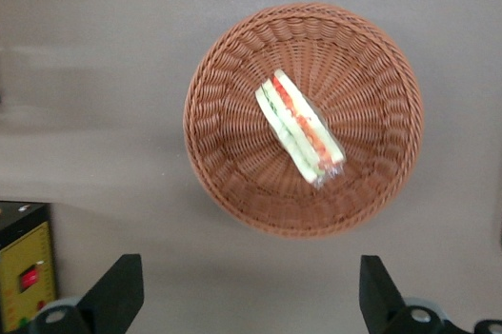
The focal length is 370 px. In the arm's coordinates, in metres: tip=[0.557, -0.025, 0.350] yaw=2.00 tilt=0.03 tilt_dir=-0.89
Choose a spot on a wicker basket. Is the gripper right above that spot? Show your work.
Wicker basket: at (224, 66)
Spot straight below the gripper: (279, 135)
Error right in the image ≈ -0.066 m
Error up in the image ≈ 0.094 m
Image right, in the arm's axes = (cos(yaw), sin(yaw)) = (cos(2.00), sin(2.00)) = (-0.416, 0.909)
Image up, in the arm's axes = (-sin(yaw), cos(yaw)) = (-0.909, -0.416)
Move = error right * image right + error up * image up = -0.066 * (-0.416, 0.909) + 0.094 * (-0.909, -0.416) = (-0.058, -0.099) m
Target = tip + move = (0.557, -0.025) + (-0.058, -0.099) = (0.499, -0.124) m
Distance to move = sqrt((-0.058)^2 + (-0.099)^2) = 0.115 m
Lined up (within 0.02 m)? 0.115 >= 0.02, so no
